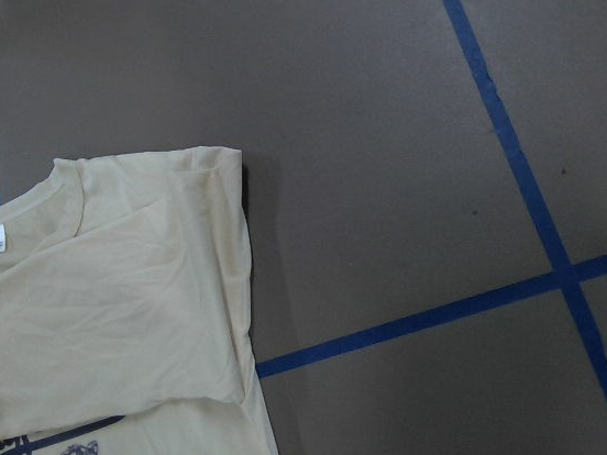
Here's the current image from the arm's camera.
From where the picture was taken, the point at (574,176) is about 294 mm away.
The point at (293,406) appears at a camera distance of 329 mm.
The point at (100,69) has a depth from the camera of 425 mm.
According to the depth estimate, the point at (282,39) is 373 mm from the camera.
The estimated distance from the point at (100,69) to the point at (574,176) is 368 mm.
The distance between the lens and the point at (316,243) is 340 mm.
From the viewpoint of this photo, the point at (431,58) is 333 mm away.
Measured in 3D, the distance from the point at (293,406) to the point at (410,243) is 129 mm.
